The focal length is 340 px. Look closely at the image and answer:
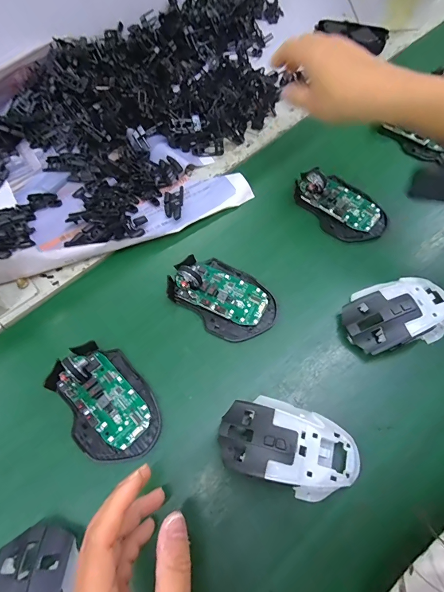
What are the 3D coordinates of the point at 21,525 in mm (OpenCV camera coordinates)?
(-168, 192, 280)

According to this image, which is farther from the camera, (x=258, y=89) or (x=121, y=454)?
(x=258, y=89)

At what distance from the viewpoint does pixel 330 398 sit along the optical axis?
0.308 meters

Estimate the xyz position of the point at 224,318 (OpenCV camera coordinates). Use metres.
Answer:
(0.002, 0.023, 0.338)

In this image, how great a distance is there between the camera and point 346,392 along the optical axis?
0.309 metres

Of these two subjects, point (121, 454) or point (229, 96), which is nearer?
point (121, 454)

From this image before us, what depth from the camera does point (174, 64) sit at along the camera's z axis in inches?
20.13

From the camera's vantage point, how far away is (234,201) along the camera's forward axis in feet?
1.317

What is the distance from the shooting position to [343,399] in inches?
12.09

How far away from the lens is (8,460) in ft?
0.986

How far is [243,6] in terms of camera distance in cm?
55.9

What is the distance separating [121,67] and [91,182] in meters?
0.187

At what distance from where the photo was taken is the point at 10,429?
310mm

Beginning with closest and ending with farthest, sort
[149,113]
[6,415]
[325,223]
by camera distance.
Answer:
[6,415]
[325,223]
[149,113]

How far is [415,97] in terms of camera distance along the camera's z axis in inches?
10.75

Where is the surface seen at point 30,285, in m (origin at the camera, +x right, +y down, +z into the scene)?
(-0.205, -0.012, 0.360)

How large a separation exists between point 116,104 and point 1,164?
0.166m

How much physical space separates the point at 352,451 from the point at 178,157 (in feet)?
1.210

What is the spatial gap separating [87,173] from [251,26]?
1.272 ft

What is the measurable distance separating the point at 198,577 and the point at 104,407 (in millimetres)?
150

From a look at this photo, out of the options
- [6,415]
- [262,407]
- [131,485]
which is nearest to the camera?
[131,485]

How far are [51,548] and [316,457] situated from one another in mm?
209

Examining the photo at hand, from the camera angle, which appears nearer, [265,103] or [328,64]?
[328,64]
